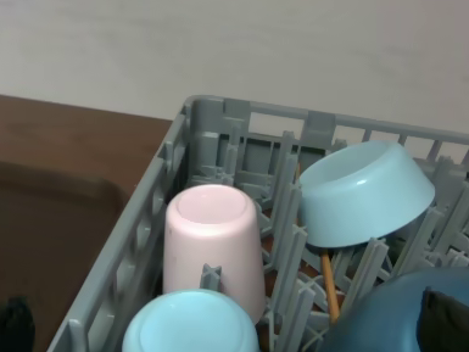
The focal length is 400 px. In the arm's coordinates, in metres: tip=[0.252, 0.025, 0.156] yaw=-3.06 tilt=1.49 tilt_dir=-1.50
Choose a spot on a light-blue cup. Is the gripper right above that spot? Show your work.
Light-blue cup: pixel (193, 342)
Spot straight below the gripper: below the picture
Gap right in the picture ≈ -0.004 m
Gap up in the picture ≈ 0.044 m
Picture right, in the arm's axes = (cos(yaw), sin(yaw)) = (cos(-3.06), sin(-3.06)) = (-0.997, -0.082)
Picture up, in the arm's axes = (-sin(yaw), cos(yaw)) = (0.082, -0.997)
Move = gap right * picture right + gap up * picture up = -0.004 * (-0.997, -0.082) + 0.044 * (0.082, -0.997) = (0.008, -0.044) m
Goal = tip + move = (0.252, 0.025) + (0.008, -0.044) = (0.260, -0.019) m
Distance to move = sqrt(0.008^2 + (-0.044)^2) = 0.045 m
Lined up (within 0.02 m)? 0.045 >= 0.02, so no
